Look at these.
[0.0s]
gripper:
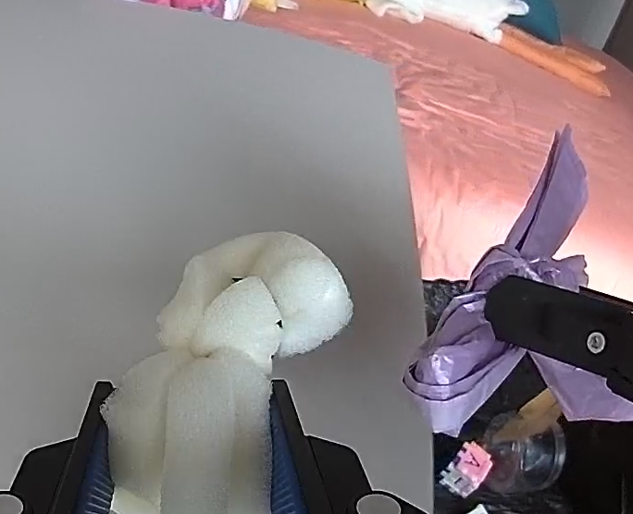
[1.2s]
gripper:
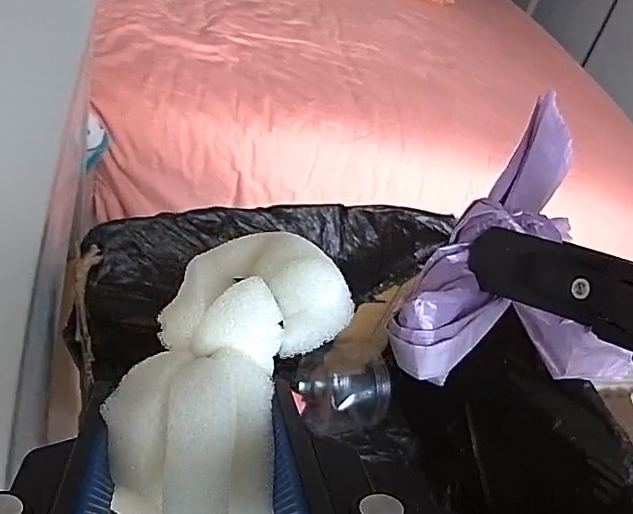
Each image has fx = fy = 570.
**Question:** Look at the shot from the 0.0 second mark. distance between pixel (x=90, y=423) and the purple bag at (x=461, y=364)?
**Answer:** Around 91 mm.

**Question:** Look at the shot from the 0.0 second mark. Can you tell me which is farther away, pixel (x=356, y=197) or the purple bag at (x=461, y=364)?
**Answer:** Pixel (x=356, y=197).

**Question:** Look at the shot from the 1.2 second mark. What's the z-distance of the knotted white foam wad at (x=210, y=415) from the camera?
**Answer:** Around 102 mm.

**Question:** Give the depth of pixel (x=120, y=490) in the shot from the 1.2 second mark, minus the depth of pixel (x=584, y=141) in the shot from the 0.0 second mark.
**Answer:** -1213 mm.

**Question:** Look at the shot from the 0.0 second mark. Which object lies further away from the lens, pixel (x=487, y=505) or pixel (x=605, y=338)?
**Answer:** Pixel (x=487, y=505).

